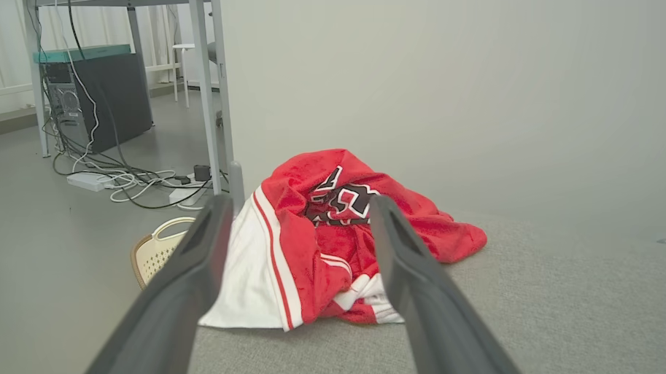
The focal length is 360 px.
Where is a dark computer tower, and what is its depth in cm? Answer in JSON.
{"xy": [109, 72], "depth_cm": 172.2}
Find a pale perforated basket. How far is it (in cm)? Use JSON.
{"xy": [152, 252], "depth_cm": 81.1}
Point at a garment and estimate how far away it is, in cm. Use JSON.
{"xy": [300, 276], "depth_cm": 28.3}
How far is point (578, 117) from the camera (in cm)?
61.4
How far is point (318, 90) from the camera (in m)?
0.81
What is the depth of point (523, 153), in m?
0.67
